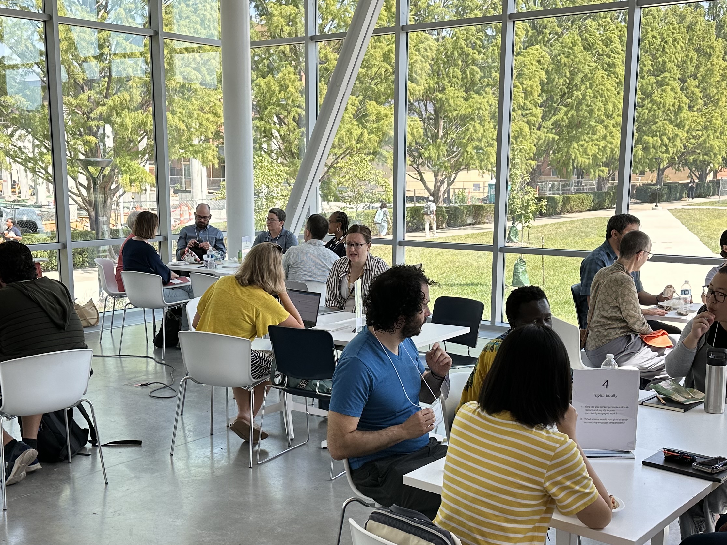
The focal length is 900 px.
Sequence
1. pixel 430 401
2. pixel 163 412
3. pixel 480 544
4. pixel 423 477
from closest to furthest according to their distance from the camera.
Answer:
pixel 480 544 → pixel 423 477 → pixel 430 401 → pixel 163 412

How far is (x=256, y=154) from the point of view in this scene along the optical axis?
1149 cm

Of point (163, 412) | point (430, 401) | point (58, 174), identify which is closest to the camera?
point (430, 401)

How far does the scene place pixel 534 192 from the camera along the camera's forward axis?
373 inches

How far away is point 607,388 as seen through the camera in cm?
309

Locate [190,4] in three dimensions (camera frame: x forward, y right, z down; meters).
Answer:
(11.13, -2.11, -3.24)

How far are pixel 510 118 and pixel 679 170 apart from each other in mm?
1853

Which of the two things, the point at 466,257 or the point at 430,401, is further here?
the point at 466,257

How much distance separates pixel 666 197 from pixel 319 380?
4890 mm

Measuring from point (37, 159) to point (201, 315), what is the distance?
4.98 meters

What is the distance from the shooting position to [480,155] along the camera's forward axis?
9840 millimetres

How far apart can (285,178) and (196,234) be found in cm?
203

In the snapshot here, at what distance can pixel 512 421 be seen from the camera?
2457 millimetres

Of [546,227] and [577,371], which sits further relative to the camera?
[546,227]

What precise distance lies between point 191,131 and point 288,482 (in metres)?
7.01

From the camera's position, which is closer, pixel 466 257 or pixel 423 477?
pixel 423 477

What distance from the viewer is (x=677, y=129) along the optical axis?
28.3ft

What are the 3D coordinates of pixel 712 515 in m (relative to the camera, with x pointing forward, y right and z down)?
(3.66, 1.43, 1.00)

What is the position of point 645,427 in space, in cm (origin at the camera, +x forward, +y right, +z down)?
(351, 111, 61)

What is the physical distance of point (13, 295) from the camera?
4.85 metres

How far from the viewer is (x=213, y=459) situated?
5.46m

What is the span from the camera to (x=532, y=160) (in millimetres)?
9475

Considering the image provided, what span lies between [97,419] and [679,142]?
583 cm
